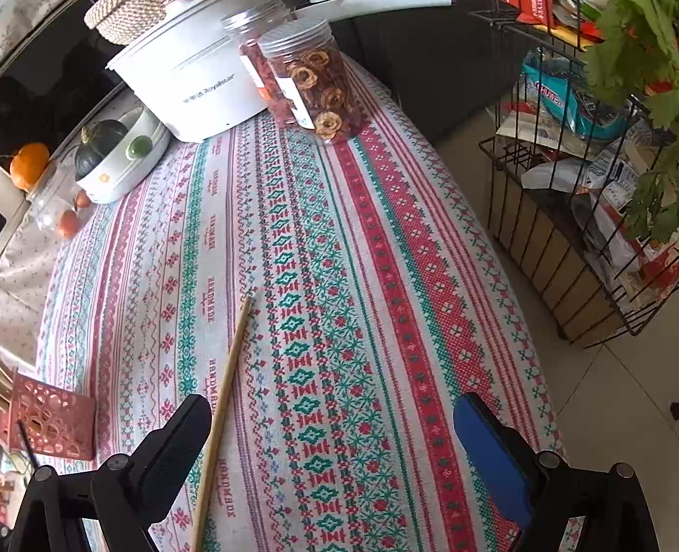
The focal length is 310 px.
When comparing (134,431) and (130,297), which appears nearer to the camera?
(134,431)

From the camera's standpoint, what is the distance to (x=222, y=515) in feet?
0.475

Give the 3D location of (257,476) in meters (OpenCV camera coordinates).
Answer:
(-0.050, 0.121, 0.155)

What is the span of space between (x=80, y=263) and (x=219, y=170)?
0.878ft

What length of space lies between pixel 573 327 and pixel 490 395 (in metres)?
0.324

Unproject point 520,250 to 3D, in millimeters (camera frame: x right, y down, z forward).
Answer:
(274, -44, 410)

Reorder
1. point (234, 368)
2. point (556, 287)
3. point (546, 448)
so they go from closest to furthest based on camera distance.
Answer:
point (546, 448) → point (234, 368) → point (556, 287)

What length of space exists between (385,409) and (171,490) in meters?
0.118

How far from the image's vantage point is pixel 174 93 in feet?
0.882

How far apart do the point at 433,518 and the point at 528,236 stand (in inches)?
14.51

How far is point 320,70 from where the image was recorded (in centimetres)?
21.0

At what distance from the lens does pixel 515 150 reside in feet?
1.002

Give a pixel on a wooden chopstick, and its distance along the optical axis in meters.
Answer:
(219, 433), 0.173 meters

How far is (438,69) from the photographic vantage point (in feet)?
1.620

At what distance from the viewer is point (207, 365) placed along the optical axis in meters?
0.203

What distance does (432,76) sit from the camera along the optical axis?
498mm

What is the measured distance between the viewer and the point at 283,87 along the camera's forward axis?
0.226 meters

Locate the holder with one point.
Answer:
[53, 421]

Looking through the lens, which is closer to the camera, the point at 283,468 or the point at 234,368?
the point at 283,468
